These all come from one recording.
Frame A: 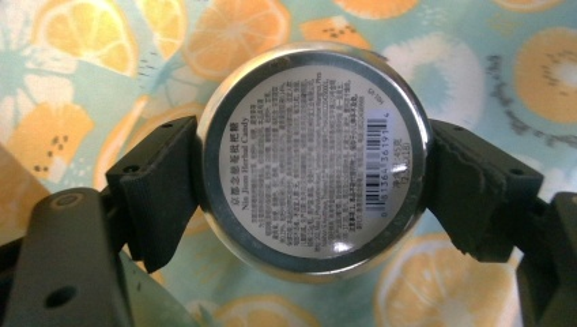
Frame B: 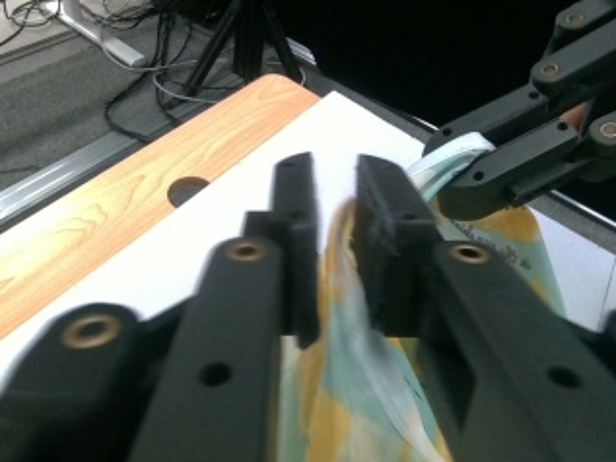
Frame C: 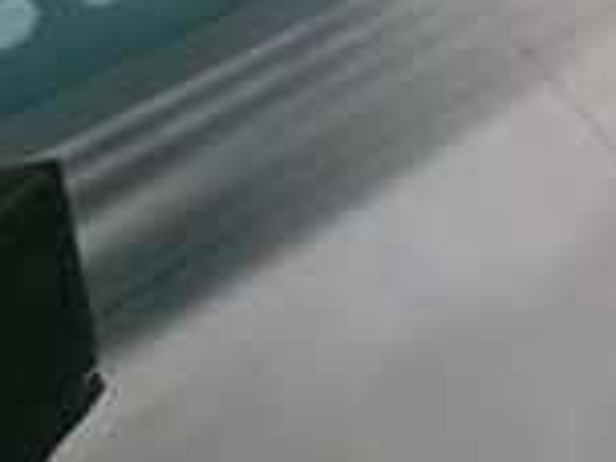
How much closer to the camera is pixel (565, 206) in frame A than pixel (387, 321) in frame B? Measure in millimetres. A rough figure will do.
36
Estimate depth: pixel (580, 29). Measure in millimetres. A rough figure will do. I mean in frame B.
145
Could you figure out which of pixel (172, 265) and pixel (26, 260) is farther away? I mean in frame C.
pixel (172, 265)
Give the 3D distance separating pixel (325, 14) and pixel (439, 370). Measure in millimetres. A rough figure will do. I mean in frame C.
66
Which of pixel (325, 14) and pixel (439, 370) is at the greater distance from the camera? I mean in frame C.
pixel (325, 14)
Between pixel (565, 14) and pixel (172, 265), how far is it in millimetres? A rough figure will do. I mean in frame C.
84
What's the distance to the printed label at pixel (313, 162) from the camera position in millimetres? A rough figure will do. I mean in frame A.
75
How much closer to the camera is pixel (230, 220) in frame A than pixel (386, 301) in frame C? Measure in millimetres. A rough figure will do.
56
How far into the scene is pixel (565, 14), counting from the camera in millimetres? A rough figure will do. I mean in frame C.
158
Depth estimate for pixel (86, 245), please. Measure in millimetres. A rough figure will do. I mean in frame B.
383
